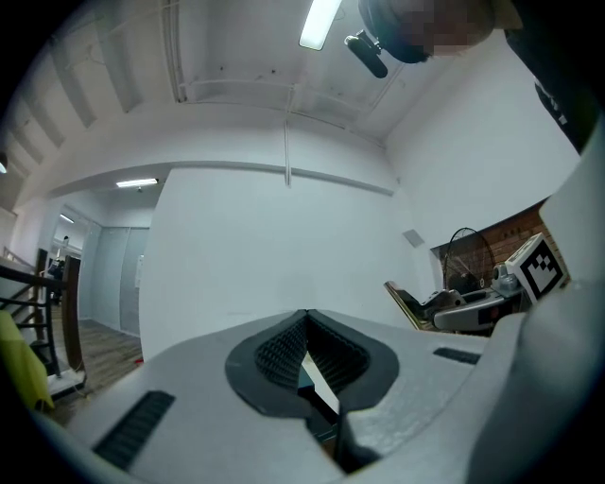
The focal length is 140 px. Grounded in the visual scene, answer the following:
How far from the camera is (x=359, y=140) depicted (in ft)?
5.308

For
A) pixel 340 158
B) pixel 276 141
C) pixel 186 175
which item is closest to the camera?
pixel 186 175

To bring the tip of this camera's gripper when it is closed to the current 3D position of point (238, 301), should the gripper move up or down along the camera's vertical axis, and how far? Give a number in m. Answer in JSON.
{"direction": "down", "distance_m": 0.309}

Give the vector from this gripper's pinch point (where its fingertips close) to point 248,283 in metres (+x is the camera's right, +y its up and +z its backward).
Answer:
(-0.348, -0.207, -0.715)

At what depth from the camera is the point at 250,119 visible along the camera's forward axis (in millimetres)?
1220

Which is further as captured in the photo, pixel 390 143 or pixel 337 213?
pixel 390 143

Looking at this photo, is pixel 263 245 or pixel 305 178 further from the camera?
pixel 305 178

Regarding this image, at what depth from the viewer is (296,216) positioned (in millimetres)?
1059

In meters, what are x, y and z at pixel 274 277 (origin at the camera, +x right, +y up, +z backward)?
(-0.183, -0.234, -0.881)

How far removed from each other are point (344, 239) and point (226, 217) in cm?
89.6

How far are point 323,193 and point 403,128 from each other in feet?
5.355

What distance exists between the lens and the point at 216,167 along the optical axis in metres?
1.002

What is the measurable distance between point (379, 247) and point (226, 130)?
183.7cm

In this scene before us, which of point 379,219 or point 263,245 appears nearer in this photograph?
point 263,245

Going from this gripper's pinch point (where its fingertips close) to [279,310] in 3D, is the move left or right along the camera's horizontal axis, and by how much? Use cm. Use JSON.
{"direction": "left", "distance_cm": 15.7}

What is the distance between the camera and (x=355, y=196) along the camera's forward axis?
1.317 m

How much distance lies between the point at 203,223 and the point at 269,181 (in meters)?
0.600

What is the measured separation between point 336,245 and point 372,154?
1437 millimetres

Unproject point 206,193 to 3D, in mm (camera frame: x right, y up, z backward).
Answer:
(-722, 354, -917)

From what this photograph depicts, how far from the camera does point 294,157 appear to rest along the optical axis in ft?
3.905

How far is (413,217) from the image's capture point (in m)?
1.363

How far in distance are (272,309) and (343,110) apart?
2.469m

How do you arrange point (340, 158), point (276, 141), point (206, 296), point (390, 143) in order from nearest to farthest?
point (206, 296) < point (276, 141) < point (340, 158) < point (390, 143)

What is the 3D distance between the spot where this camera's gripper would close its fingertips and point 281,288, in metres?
0.815

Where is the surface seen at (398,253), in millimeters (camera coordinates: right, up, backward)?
(935, -129, -1254)

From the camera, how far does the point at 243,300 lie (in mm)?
786

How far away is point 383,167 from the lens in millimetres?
1568
